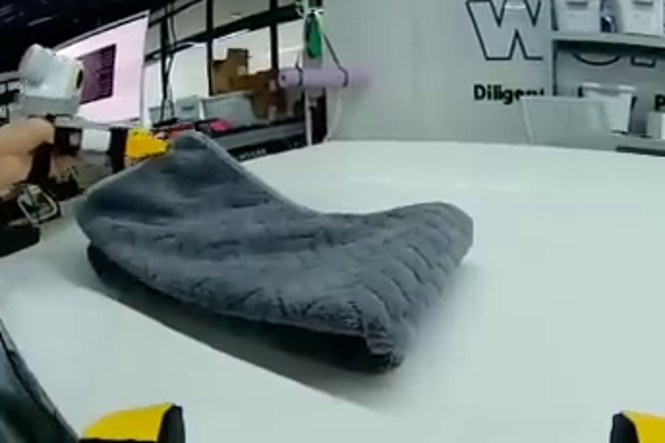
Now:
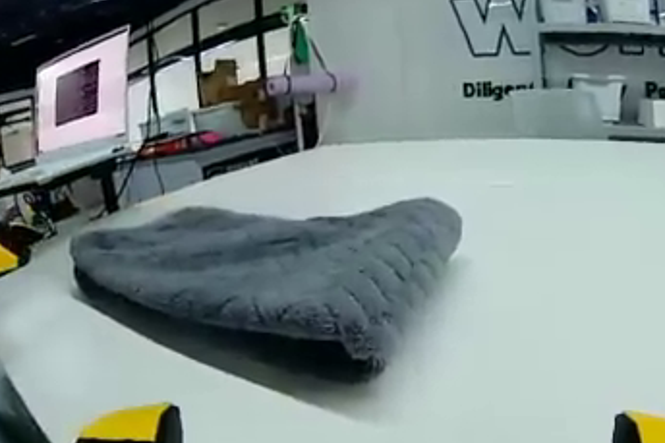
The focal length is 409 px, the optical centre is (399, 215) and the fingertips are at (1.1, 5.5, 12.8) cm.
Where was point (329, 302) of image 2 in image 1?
[353, 299]
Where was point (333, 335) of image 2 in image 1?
[356, 330]
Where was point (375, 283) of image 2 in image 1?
[396, 283]
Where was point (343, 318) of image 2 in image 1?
[366, 315]
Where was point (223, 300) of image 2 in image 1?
[246, 292]
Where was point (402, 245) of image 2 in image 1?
[420, 247]
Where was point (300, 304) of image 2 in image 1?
[325, 300]
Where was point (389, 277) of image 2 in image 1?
[408, 278]
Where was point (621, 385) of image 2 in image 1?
[625, 389]
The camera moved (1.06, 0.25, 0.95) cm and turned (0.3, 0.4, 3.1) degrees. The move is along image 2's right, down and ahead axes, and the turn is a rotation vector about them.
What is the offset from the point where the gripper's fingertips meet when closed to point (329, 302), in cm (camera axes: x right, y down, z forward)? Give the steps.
Match in image 1: (353, 299)
Lens distortion: small
Without the rotation = (353, 299) rotated by (-0.3, -0.4, -3.1) degrees = (355, 304)
Parallax in x = 355 - 329 = 26 px
Pixels from centre = 355 - 399 = -44 px
Depth = (focal length × move right - pixels from centre × move ahead) / parallax = (409 × 1.06 - (-44) × 0.95) / 26 = (433.54 - (-41.8)) / 26 = 475.34 / 26 = 18.3 cm
Right of the camera = (x - centre x) × depth / focal length = (329 - 399) × 18.3 / 409 = -3.1 cm
Down from the camera = (y - centre y) × depth / focal length = (302 - 215) × 18.3 / 409 = 3.9 cm
Offset = (right, down, depth) - fingertips = (-3.1, 3.9, 18.3) - (1.1, 5.5, 12.8) = (-4.2, -1.6, 5.5) cm
Between the fingers? no
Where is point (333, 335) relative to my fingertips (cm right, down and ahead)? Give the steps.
Match in image 1: (356, 330)
Lens distortion: too large to triangulate
Estimated depth ≈ 17.1 cm
Right of the camera ≈ -2.9 cm
Down from the camera ≈ 5.2 cm
Offset = (right, down, depth) - fingertips = (-2.9, 5.2, 17.1) - (1.1, 5.5, 12.8) = (-4.0, -0.3, 4.3) cm
Between the fingers? no
